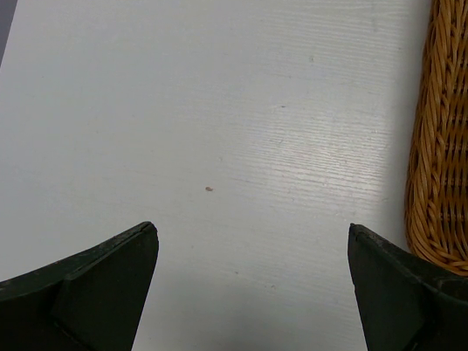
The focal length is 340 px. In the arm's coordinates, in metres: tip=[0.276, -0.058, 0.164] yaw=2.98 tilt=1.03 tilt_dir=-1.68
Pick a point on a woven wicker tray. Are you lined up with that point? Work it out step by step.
Woven wicker tray: at (457, 132)
Where the gripper would land if lowered vertically: (273, 236)
Error right in the image ~ 0.154 m
Error up in the image ~ 0.087 m
Image right, in the arm's axes = (cos(yaw), sin(yaw)) = (cos(2.98), sin(2.98)) = (-0.987, 0.161)
Image up, in the arm's axes = (-sin(yaw), cos(yaw)) = (-0.161, -0.987)
Move = error right * image right + error up * image up = 0.154 * (-0.987, 0.161) + 0.087 * (-0.161, -0.987) = (-0.166, -0.061) m
Goal = tip + move = (0.276, -0.058) + (-0.166, -0.061) = (0.110, -0.119) m
Distance to move = sqrt((-0.166)**2 + (-0.061)**2) = 0.177 m
Lined up (within 0.02 m)? 0.177 >= 0.02, so no
